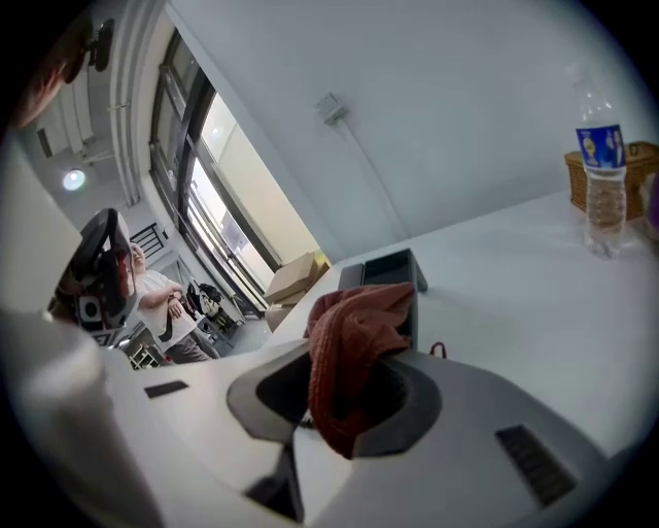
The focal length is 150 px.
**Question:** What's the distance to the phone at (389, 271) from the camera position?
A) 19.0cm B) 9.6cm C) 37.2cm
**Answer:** A) 19.0cm

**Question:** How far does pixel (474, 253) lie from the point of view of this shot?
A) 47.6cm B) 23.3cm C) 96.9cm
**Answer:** B) 23.3cm

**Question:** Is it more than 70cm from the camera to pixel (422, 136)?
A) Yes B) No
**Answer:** B) No

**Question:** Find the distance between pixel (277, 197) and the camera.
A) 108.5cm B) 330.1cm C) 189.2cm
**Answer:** A) 108.5cm

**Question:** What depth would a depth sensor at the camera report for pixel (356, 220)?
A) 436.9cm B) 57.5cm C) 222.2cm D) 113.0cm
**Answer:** B) 57.5cm

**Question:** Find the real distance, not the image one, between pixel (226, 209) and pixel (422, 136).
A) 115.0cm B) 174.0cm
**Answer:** B) 174.0cm

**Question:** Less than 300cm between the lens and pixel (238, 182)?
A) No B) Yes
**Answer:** B) Yes

